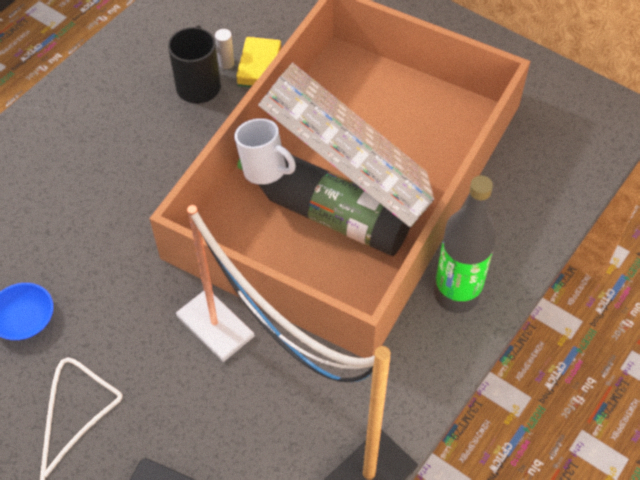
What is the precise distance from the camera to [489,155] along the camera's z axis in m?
1.750

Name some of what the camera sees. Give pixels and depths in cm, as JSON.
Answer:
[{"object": "mug", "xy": [198, 73], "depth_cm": 176.5}]

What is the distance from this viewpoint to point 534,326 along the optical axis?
2.269 m

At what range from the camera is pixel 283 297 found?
1.522 meters

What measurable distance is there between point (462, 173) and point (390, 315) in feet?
0.877

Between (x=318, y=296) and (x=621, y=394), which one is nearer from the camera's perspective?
(x=318, y=296)

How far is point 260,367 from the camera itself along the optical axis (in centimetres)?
153.7

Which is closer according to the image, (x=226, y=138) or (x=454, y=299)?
(x=454, y=299)

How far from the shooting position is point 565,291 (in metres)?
2.320

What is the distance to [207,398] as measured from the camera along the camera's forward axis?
150.8 centimetres

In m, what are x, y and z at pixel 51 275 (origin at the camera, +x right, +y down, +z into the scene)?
(-0.446, 0.059, 1.629)

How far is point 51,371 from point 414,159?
72.0cm

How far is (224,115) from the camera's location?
1816 mm

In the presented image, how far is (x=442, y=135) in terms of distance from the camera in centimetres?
178.5

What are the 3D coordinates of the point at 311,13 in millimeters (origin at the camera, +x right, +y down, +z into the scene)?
(-16, -414, 1792)

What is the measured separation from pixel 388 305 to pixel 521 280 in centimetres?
28.1

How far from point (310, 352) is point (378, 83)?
57.7 cm

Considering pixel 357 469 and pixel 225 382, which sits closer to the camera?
pixel 357 469
